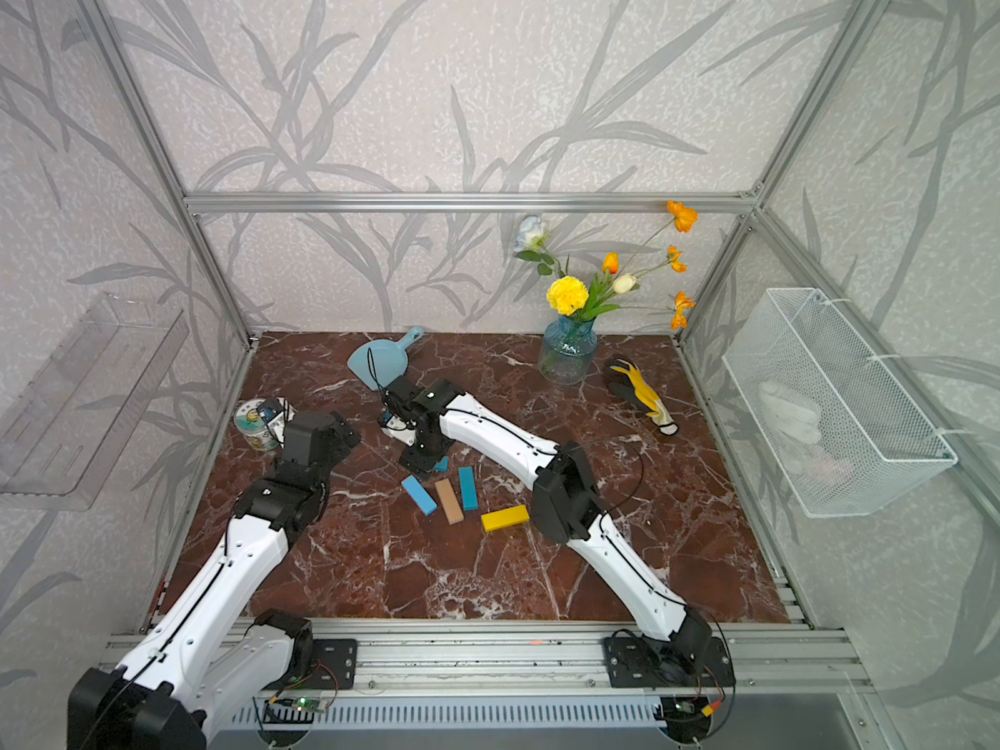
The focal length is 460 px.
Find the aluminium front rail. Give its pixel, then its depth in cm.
(480, 659), 76.7 cm
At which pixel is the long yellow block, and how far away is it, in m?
(492, 520), 0.911 m
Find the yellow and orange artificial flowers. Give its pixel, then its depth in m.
(579, 287), 0.887 m
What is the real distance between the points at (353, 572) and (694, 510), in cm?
68.3
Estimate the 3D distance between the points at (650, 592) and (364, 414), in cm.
68.0
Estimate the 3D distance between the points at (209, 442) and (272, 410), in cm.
49.8
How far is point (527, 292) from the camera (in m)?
1.178
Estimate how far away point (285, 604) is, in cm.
82.1
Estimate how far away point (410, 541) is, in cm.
88.6
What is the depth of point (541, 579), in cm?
84.0
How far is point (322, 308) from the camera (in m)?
1.212
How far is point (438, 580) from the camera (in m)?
0.840
